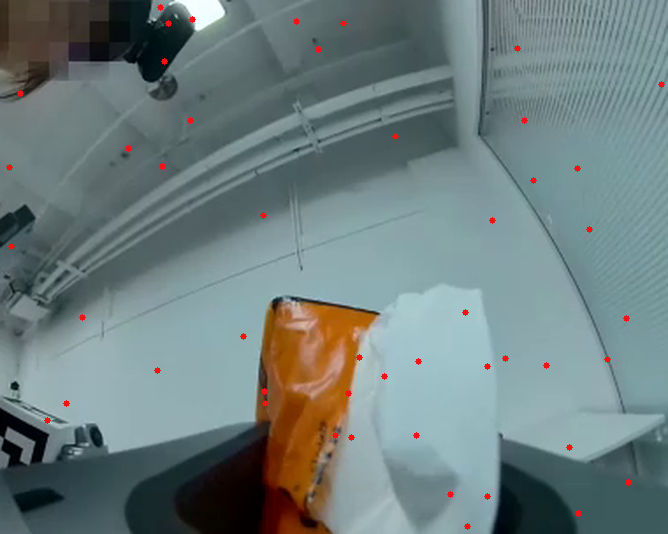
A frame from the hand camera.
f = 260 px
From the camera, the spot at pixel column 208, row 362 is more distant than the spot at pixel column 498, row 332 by fifty-nine centimetres.
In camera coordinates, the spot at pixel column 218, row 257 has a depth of two hundred fifty centimetres.
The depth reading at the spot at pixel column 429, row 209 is one hundred ninety-five centimetres.
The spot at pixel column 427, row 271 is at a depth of one hundred seventy-two centimetres.
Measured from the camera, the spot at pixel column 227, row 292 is two hundred twenty-four centimetres away.
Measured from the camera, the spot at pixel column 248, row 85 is two hundred sixty centimetres away.
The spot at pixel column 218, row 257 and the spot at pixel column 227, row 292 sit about forty-five centimetres from each other.
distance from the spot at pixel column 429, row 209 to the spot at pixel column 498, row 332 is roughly one hundred three centimetres
